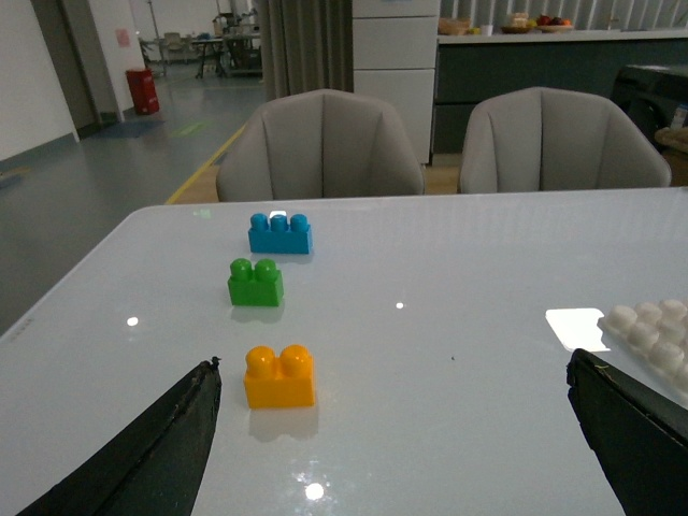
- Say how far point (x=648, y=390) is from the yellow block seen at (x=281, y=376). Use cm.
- Approximately 34.4 cm
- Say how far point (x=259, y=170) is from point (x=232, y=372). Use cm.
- Approximately 64.5 cm
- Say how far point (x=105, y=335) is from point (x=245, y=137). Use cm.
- Approximately 61.6 cm
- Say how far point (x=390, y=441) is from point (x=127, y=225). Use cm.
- Approximately 67.8 cm
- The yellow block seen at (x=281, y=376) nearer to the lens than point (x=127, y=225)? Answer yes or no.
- Yes
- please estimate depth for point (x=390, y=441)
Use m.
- Approximately 0.381 m
